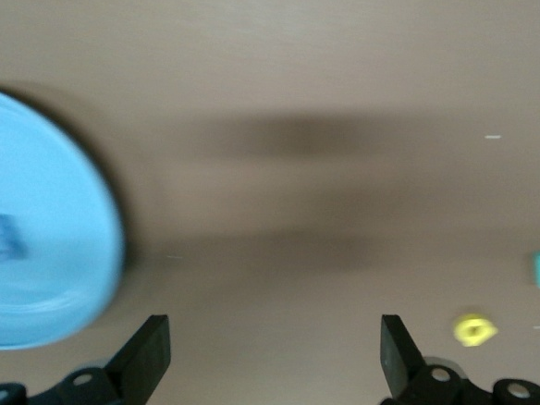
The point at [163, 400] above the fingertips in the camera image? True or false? false
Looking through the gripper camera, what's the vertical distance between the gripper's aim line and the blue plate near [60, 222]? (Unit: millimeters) up by 29 millimeters
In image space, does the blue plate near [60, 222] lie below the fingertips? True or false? false
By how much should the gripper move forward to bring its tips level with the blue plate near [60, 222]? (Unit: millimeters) 93 millimeters
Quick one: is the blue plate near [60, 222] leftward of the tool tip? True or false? true
